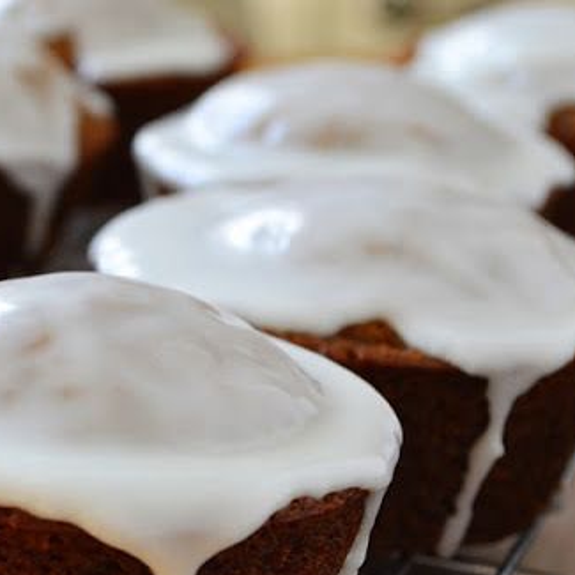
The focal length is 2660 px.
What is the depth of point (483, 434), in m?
0.377
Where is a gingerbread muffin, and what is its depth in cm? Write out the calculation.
Position in the image: (344, 135)
Opposite edges: (145, 128), (563, 149)
Size in pixels = sqrt((563 - 145)**2 + (149 - 128)**2) = 419 px
Physical size ~ 7.6 cm
Distance = focal length * physical size / size in pixels = 2660 * 7.6 / 419 = 48.2 cm
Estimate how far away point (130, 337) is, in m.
0.320
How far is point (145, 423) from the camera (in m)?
0.310
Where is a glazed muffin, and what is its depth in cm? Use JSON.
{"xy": [69, 512], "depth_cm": 30.0}
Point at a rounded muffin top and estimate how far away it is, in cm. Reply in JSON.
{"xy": [69, 400], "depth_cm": 31.1}
